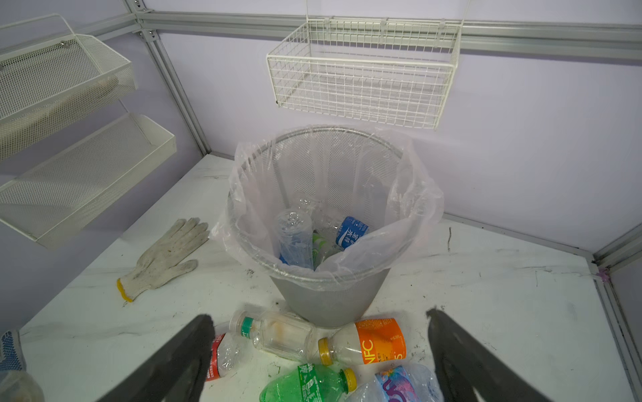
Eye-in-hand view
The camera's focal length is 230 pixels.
How far into the scene is the yellow cap seen at (350, 380), counting from the camera?
(1) 14.6 cm
(2) 37.0 cm
(3) 23.2 cm
2
How far is the white knitted glove seen at (163, 258) from where the picture was taken?
(1) 118.2 cm
(2) 56.5 cm
2
For pixel (124, 47) and pixel (154, 342), how much farther from the camera is the first?
(1) 12.8 cm
(2) 27.8 cm
(3) 5.9 cm
1
Estimate the true distance between the white knitted glove seen at (163, 258) and the yellow cap seen at (350, 380).
(1) 50.2 cm
(2) 92.4 cm
1
